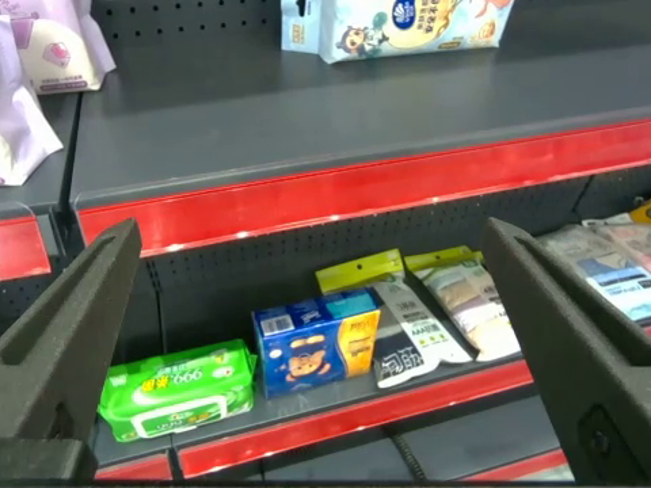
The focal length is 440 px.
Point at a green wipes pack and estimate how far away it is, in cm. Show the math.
Location: (174, 392)
Edge pixels: (170, 353), (186, 430)
Size in the image = sqrt((186 - 170)^2 + (430 - 353)^2) = 79 px
Physical size: about 10.6 cm
Distance = focal length * physical size / size in the image = 440 * 10.6 / 79 = 59.0 cm
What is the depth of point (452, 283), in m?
0.76
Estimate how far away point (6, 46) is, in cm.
29.6
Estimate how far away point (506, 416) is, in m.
1.00
